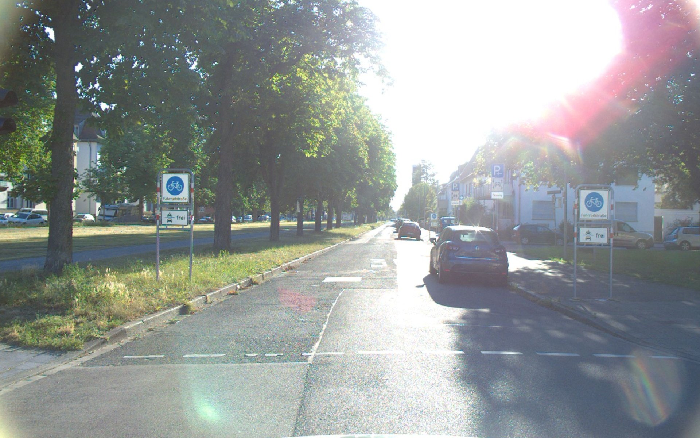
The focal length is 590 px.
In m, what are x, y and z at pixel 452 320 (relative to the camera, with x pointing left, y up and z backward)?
(-1.63, -1.68, -9.89)

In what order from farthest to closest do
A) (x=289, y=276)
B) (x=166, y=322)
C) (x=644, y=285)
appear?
(x=289, y=276) > (x=644, y=285) > (x=166, y=322)

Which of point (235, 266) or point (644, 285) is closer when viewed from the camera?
point (644, 285)

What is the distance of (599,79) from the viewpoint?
16256 millimetres

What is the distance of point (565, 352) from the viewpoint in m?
7.46

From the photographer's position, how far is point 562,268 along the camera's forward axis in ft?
66.0

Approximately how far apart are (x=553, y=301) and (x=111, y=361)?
8.61m

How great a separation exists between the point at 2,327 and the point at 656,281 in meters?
14.8

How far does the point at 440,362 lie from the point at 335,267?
1508 centimetres

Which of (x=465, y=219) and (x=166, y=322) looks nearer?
(x=166, y=322)

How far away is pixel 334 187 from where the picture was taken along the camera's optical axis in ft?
172

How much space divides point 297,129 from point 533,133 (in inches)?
427

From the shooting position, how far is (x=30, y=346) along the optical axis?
7091 millimetres

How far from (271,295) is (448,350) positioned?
6.89m

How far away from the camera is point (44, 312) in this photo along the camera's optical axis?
8.88 meters

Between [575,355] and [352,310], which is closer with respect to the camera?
[575,355]

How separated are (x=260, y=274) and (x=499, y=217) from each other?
140 ft

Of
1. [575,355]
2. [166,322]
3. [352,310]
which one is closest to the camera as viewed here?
[575,355]

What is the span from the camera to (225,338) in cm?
837

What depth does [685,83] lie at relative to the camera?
49.9ft

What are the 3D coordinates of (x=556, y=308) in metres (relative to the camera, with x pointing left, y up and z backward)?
(-3.86, -1.71, -11.31)

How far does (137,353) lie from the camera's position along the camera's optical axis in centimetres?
742

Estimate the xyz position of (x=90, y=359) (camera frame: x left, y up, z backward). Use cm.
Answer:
(315, -163, -700)
